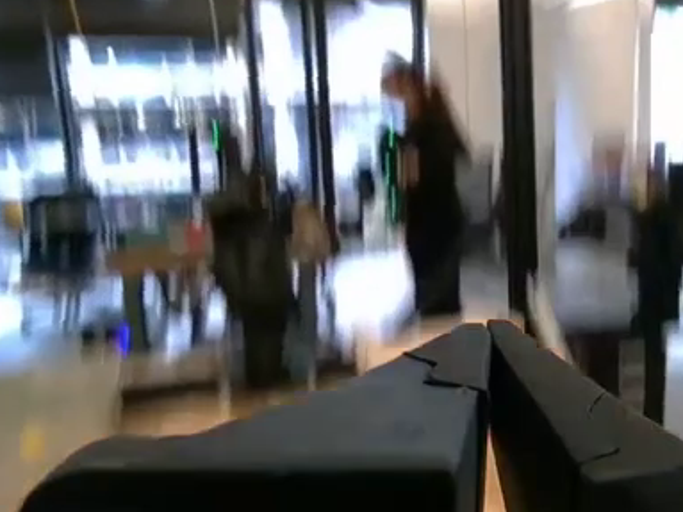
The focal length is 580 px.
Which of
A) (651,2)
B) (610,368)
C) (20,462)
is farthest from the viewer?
(651,2)

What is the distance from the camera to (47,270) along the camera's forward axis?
4.003 metres

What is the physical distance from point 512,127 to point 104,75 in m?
3.722

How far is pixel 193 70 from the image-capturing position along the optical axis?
3.914 metres

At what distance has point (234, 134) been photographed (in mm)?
3946

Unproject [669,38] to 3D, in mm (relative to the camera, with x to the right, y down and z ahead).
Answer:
(2132, -1422, 3454)

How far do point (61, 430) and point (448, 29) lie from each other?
396.0 cm

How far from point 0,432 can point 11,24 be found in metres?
4.103

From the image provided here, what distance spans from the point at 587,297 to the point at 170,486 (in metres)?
1.091

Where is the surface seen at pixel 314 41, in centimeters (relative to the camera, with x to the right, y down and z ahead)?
(-16.3, -140.6, 383.3)

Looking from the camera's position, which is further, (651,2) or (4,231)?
(4,231)

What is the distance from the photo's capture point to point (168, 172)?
13.072ft

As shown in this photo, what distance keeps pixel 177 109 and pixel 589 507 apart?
13.622 feet

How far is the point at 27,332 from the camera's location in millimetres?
3641

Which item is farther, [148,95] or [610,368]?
[148,95]

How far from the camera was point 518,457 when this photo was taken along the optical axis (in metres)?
0.078

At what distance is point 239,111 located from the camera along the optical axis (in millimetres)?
3932

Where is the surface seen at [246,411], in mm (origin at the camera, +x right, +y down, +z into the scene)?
(-109, 185, 716)

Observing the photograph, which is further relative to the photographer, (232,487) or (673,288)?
(673,288)

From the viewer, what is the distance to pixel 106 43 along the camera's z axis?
12.755 ft

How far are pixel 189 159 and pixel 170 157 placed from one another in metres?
0.122

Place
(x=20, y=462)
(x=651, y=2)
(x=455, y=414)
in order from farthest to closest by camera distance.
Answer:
(x=651, y=2) > (x=20, y=462) > (x=455, y=414)

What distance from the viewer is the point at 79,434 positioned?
566 mm
